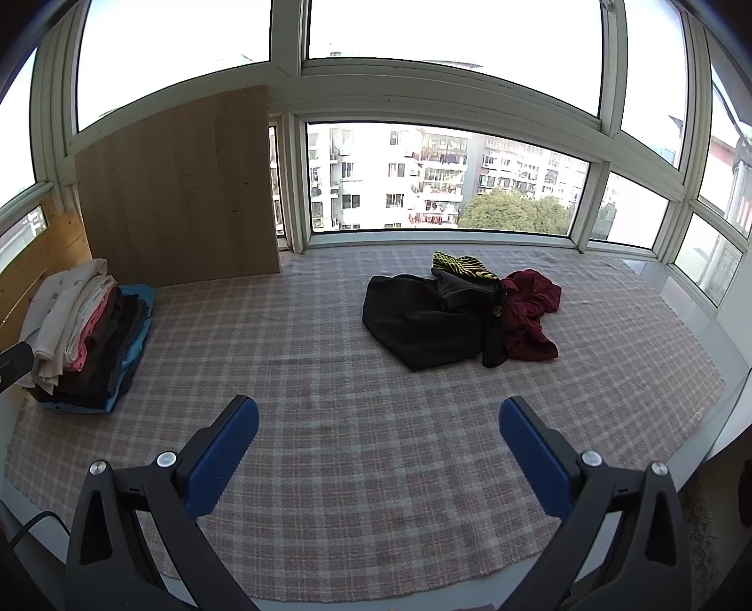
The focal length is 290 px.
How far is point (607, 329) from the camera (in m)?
0.502
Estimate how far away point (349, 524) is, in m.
0.252
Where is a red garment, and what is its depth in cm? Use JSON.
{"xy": [534, 295], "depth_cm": 54.5}
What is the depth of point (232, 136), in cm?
43.7
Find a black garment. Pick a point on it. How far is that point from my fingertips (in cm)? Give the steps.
Where the fingertips would meet: at (379, 392), depth ~ 12.9 cm
Black garment: at (442, 319), depth ~ 46.1 cm
Ahead = object depth - fingertip depth = 46.1 - 12.9 = 33.2 cm
Right of the fingertips ~ 10.5 cm
Down from the fingertips ~ -2.6 cm
Total distance = sqrt(ahead**2 + right**2 + down**2) = sqrt(33.2**2 + 10.5**2 + (-2.6)**2) = 34.9 cm
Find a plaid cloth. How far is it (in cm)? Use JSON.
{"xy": [379, 480], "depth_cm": 29.5}
